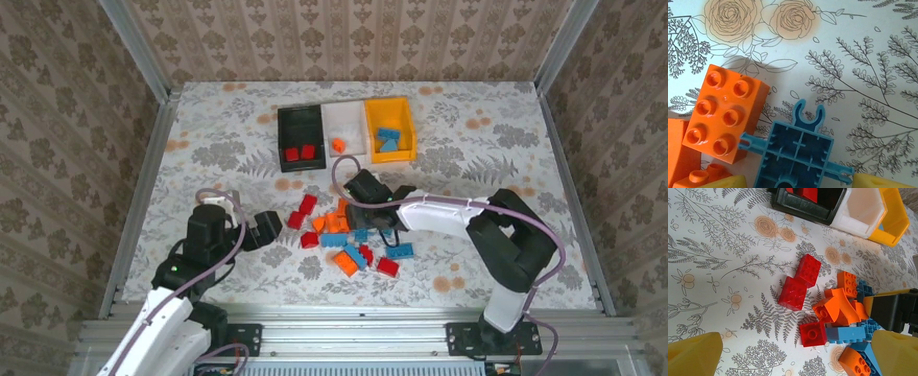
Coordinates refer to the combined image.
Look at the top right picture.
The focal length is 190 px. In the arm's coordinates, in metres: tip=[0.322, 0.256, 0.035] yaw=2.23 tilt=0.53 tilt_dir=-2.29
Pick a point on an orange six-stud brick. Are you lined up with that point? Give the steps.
Orange six-stud brick: at (724, 114)
Going straight down, the gripper lands at: (799, 183)
Gap right in the picture ~ -0.039 m
Gap up in the picture ~ 0.036 m
Picture right, in the arm's axes = (cos(yaw), sin(yaw)) = (cos(2.23), sin(2.23)) = (-0.612, 0.790)
Picture up, in the arm's axes = (-sin(yaw), cos(yaw)) = (-0.790, -0.612)
Move = gap right * picture right + gap up * picture up = -0.039 * (-0.612, 0.790) + 0.036 * (-0.790, -0.612) = (-0.005, -0.053) m
New position = tip + move = (0.322, 0.256) + (-0.005, -0.053) = (0.317, 0.203) m
Distance to move = sqrt((-0.005)**2 + (-0.053)**2) = 0.053 m
Lined up (within 0.02 m)? 0.053 >= 0.02, so no
